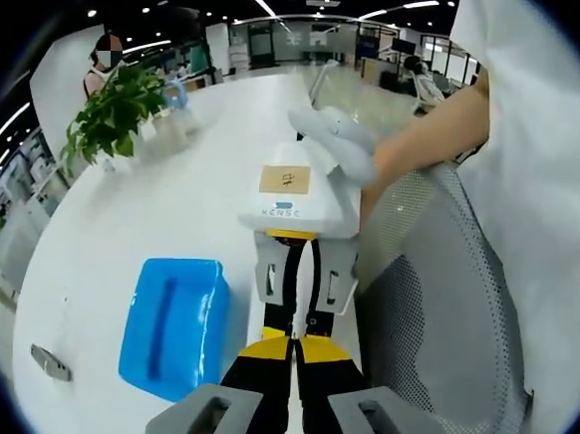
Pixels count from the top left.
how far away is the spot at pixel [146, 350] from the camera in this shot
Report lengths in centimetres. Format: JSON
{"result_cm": 18.1}
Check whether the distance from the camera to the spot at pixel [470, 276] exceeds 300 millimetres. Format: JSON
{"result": false}
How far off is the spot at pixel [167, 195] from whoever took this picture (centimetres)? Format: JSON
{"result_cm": 40.5}
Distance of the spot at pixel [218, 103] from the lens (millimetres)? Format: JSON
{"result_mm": 862}
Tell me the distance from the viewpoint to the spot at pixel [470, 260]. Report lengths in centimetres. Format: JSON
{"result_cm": 13.9}
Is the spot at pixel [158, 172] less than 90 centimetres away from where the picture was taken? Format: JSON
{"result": true}
